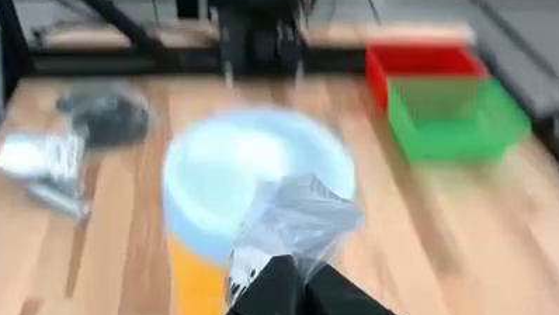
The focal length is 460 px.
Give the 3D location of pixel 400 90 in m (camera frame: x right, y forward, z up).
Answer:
(0.165, 0.641, 0.090)

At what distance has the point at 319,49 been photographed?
770mm

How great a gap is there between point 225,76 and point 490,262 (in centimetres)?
44.1

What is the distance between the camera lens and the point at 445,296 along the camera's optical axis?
444 mm

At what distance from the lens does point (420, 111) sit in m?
0.664

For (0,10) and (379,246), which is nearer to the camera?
(379,246)

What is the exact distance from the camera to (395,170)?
1.906 ft

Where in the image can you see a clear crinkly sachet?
(292,227)

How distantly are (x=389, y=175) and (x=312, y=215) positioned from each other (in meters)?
0.459

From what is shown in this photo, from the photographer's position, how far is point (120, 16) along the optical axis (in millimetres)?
633

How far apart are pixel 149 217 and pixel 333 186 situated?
0.996ft

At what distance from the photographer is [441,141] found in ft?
1.874

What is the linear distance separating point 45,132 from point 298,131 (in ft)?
1.440

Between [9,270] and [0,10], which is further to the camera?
[0,10]

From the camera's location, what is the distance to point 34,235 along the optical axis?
0.455m

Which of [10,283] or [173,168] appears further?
[10,283]

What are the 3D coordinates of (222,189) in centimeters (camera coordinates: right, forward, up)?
(-3.0, 23.5, -1.7)

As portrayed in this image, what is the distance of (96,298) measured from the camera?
40.7cm
